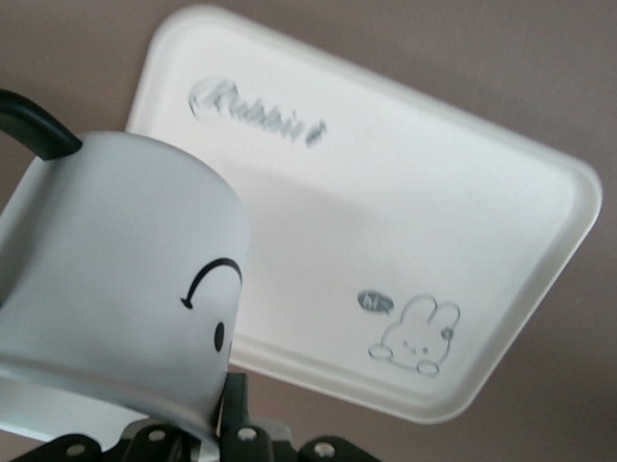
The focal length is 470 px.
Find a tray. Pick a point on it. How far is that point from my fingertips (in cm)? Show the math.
Where the fingertips would meet: at (213, 416), depth ~ 16.4 cm
Tray: at (394, 212), depth ~ 31.4 cm
Forward = object depth - fingertip depth = 31.4 - 16.4 = 15.0 cm
Right of the fingertips ~ 11.4 cm
Down from the fingertips ~ -8.2 cm
Total distance = sqrt(forward**2 + right**2 + down**2) = sqrt(15.0**2 + 11.4**2 + (-8.2)**2) = 20.5 cm
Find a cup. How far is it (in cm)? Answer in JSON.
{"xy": [95, 284], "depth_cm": 11.4}
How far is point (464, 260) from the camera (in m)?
0.326
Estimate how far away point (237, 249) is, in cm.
14.9
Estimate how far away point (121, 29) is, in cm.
27.8
